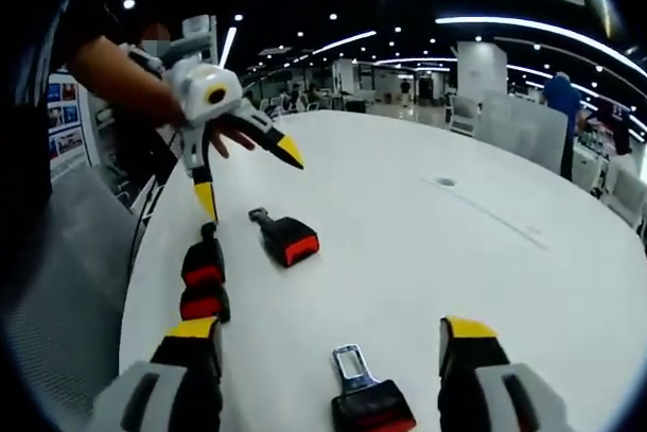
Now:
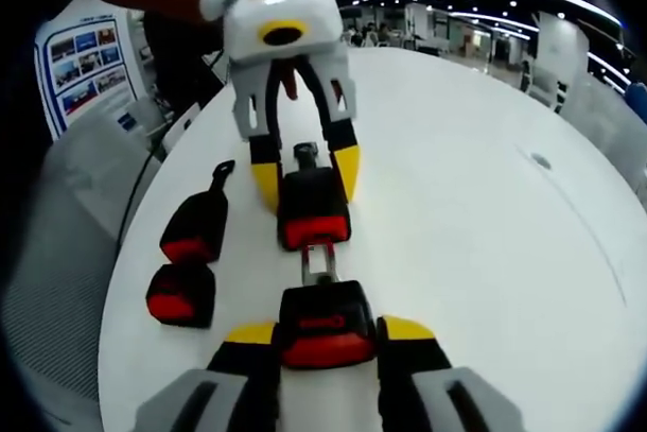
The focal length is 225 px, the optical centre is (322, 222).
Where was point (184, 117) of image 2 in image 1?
[146, 188]
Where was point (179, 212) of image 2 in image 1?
[189, 254]
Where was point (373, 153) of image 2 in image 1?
[314, 206]
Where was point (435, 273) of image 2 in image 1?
[365, 264]
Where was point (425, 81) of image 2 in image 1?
[350, 141]
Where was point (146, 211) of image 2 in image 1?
[146, 263]
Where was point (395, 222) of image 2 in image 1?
[335, 243]
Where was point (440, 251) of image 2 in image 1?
[366, 252]
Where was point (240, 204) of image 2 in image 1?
[229, 249]
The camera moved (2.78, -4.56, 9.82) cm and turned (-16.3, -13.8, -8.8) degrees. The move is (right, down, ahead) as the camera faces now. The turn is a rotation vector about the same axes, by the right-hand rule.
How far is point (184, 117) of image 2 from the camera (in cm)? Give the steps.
Same point in image 1: (146, 188)
Lens distortion: too large to triangulate
Estimated depth ≈ 64.9 cm
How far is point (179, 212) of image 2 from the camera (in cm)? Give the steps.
Same point in image 1: (189, 254)
Lens distortion: too large to triangulate
Estimated depth ≈ 16.7 cm
